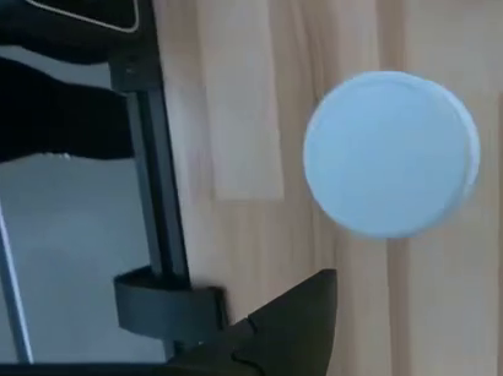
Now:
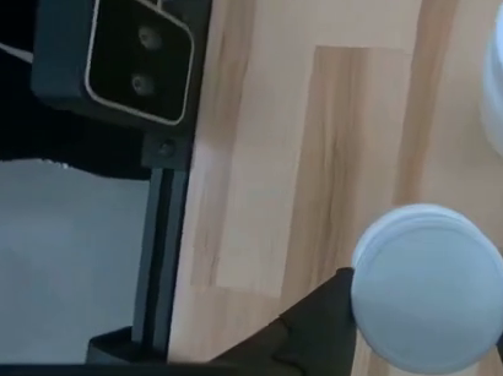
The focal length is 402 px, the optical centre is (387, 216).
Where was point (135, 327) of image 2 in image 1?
[153, 262]
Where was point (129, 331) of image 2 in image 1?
[149, 268]
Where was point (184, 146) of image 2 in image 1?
[149, 61]
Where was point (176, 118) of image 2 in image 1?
[130, 25]
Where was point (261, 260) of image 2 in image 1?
[257, 164]
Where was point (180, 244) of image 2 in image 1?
[174, 166]
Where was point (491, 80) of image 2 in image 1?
out of view
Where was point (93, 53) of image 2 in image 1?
out of view
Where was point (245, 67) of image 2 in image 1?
out of view
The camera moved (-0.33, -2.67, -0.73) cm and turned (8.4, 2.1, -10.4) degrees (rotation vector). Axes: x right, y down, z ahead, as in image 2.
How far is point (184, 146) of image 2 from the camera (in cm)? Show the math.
Same point in image 1: (149, 61)
Lens distortion: small
Without the rotation = (149, 61) rotated by (-8.4, -2.1, 10.4) degrees = (168, 83)
Disparity in y = 83 - 146 = -63 px
Pixels from centre = 83 - 216 = -133 px
Depth = (focal length × move down - pixels from centre × move ahead) / disparity = (402 × (-2.67) - (-133) × (-0.73)) / (-63) = (-1073.34 - 97.09) / (-63) = -1170.43 / (-63) = 18.6 cm
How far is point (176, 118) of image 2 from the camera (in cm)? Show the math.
Same point in image 1: (130, 25)
Lens distortion: small
Without the rotation = (130, 25) rotated by (-8.4, -2.1, 10.4) degrees = (158, 48)
Disparity in y = 48 - 118 = -70 px
Pixels from centre = 48 - 216 = -168 px
Depth = (focal length × move down - pixels from centre × move ahead) / disparity = (402 × (-2.67) - (-168) × (-0.73)) / (-70) = (-1073.34 - 122.64) / (-70) = -1195.98 / (-70) = 17.1 cm
